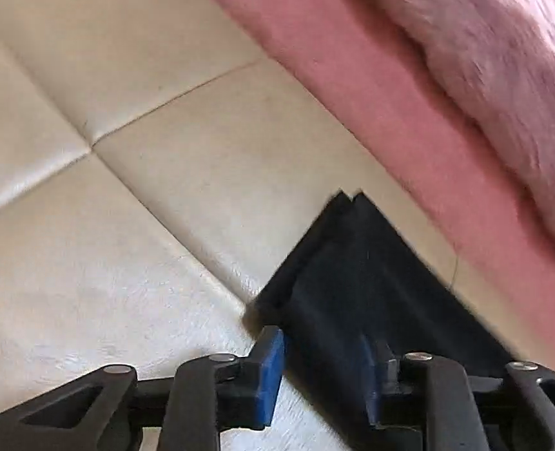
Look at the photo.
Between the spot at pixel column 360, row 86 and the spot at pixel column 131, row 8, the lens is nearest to the spot at pixel column 131, row 8.
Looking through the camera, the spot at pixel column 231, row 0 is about 32.6 cm away.
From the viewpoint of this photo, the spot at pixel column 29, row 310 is 16.0 cm away.
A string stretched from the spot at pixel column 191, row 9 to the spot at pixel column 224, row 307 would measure 20.9 cm.
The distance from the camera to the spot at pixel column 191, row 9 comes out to 30.1 cm.
